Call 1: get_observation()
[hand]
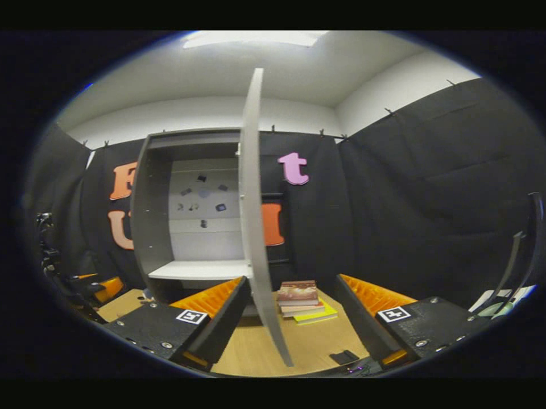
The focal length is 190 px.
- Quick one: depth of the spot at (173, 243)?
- Somewhere near 33.6 inches.
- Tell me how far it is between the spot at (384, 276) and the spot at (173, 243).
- Roughly 49.8 inches in a straight line.
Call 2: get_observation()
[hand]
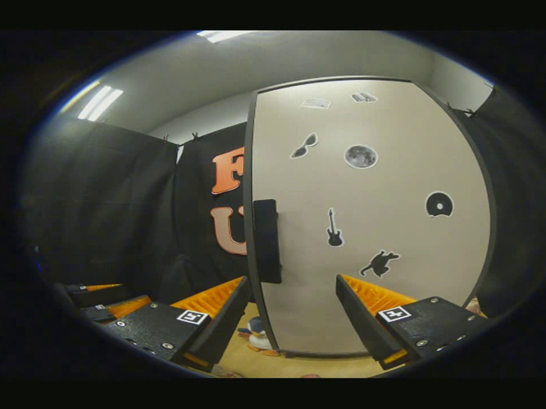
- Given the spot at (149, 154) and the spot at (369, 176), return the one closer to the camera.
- The spot at (369, 176) is closer to the camera.
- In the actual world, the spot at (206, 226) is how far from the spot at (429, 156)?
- They're about 44.9 inches apart.
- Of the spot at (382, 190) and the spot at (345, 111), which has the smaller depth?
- That would be the spot at (382, 190).
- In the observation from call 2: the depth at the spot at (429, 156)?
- About 8.6 inches from the camera.
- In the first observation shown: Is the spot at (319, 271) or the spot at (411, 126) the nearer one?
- The spot at (411, 126).
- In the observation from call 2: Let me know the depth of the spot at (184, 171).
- Approximately 46.4 inches.
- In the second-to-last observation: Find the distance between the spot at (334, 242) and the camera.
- 47.4 inches from the camera.
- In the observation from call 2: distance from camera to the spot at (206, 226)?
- It's 43.6 inches away.
